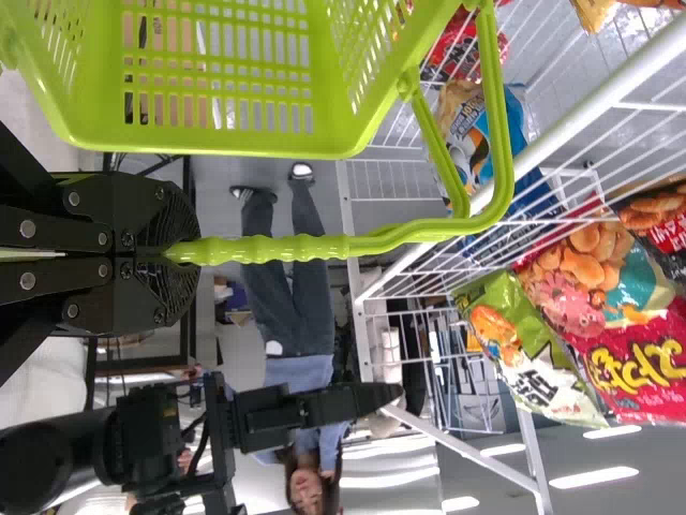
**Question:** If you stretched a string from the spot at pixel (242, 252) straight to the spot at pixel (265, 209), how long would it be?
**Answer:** ~2069 millimeters

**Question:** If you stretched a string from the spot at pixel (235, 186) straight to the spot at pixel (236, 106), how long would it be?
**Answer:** ~1893 millimeters

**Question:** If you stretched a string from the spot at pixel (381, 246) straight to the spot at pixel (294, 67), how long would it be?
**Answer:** ~227 millimeters

